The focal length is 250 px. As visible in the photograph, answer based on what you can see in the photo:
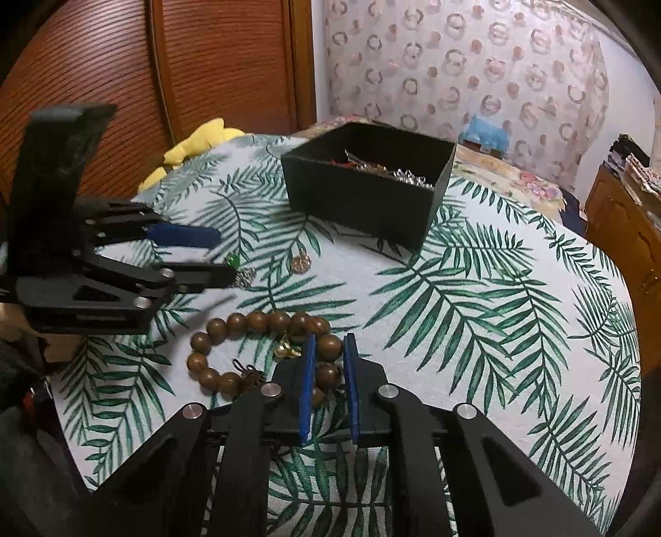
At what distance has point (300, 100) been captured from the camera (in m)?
1.187

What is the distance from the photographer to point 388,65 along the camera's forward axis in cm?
143.2

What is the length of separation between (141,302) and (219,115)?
1.097 metres

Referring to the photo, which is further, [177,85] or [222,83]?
[222,83]

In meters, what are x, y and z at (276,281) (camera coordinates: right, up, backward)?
(-0.038, -0.002, -0.179)

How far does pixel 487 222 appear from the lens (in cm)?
21.6

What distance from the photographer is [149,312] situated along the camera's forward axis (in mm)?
97

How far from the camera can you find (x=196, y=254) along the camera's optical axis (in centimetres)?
20.4

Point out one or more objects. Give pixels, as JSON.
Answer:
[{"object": "wooden sliding door", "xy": [124, 62]}, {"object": "wooden bead bracelet", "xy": [256, 322]}]

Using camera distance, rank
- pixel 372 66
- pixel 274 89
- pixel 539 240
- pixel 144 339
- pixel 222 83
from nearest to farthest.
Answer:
pixel 144 339
pixel 539 240
pixel 222 83
pixel 274 89
pixel 372 66

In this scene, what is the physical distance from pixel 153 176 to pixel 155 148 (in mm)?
330

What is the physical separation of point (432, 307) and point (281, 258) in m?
0.116

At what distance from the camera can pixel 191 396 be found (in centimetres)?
12.4

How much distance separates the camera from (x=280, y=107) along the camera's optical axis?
1100 mm

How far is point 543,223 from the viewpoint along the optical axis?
21.5 cm

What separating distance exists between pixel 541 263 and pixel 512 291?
0.208 ft

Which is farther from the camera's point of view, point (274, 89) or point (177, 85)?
point (274, 89)

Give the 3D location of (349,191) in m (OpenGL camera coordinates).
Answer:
(0.016, 0.066, -0.185)
